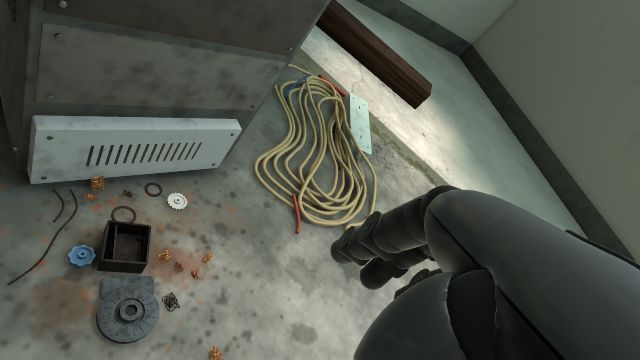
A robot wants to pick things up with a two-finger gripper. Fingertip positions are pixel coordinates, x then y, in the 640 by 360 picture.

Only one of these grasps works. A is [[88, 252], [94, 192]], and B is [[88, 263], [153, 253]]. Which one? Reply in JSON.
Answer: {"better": "B", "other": "slips"}

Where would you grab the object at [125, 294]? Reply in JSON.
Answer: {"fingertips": [[87, 263], [152, 268]]}

